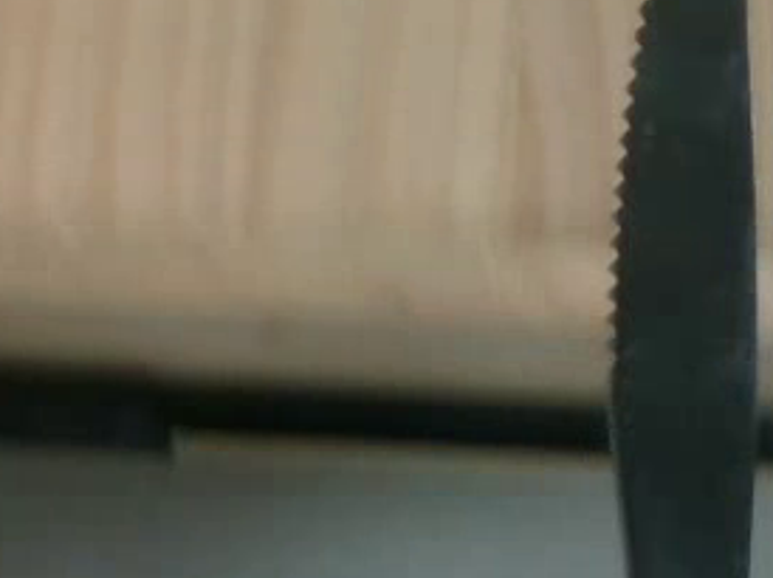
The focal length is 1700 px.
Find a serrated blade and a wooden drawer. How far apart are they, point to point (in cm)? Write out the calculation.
Serrated blade: at (681, 384), depth ≈ 17.4 cm
Wooden drawer: at (179, 125), depth ≈ 40.9 cm
Difference in the image plane ≈ 11.8 cm
Depth difference = 40.9 - 17.4 = 23.5 cm
Total distance = √(difference in the image plane² + depth difference²) = √(11.8² + 23.5²) = 26.3 cm
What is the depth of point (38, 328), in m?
0.318
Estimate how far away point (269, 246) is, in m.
0.309
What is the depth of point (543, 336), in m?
0.312
